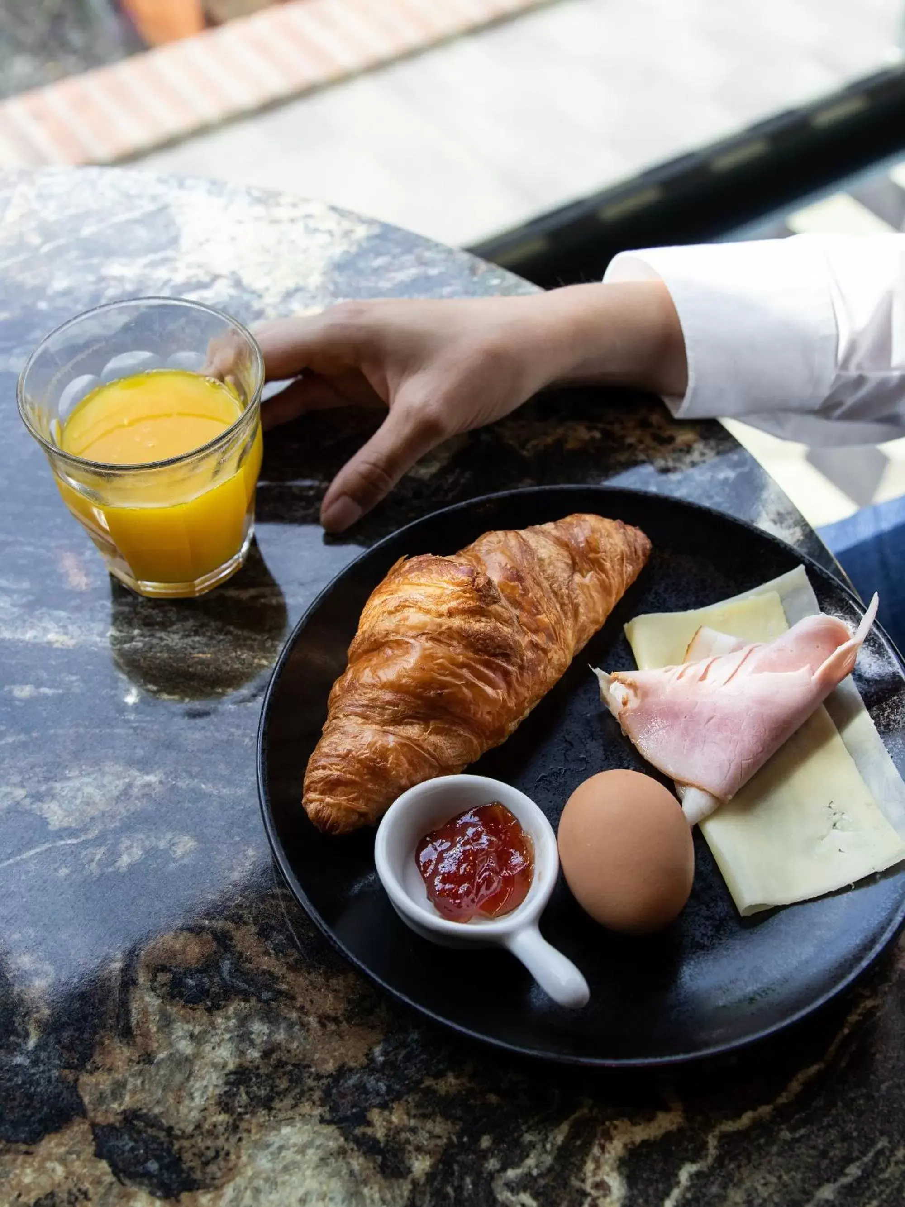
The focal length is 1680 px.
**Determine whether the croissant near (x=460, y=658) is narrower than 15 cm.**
yes

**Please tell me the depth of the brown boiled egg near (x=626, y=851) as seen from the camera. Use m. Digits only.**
0.527

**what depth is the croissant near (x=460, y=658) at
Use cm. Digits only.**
57.2

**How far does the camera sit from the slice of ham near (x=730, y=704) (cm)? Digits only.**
57.4

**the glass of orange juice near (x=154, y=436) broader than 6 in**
no

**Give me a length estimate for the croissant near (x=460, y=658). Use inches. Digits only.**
5.7

